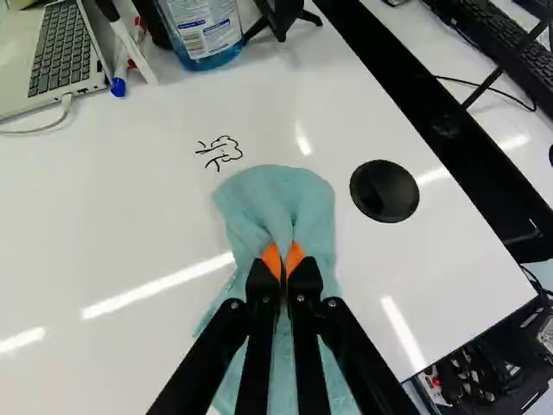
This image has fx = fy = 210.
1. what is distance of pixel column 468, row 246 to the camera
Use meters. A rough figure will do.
0.25 m
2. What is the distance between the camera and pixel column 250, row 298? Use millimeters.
127 mm
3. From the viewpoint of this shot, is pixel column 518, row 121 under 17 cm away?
No
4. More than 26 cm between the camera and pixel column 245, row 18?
Yes
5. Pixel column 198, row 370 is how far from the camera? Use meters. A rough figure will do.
0.09 m
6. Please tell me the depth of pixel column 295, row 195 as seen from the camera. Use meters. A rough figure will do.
0.21 m
